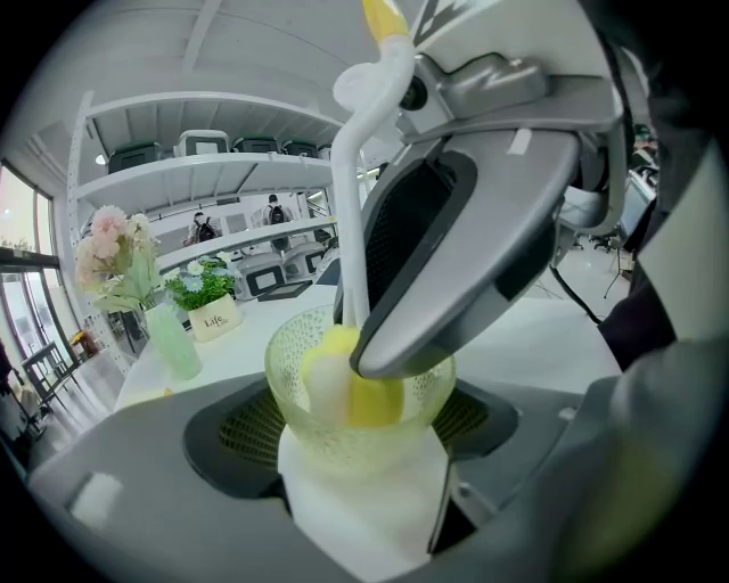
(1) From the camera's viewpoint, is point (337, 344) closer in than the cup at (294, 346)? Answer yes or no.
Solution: no
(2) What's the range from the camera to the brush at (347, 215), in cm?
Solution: ~7.6 cm
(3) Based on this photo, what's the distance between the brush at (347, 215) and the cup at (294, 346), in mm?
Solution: ~62 mm
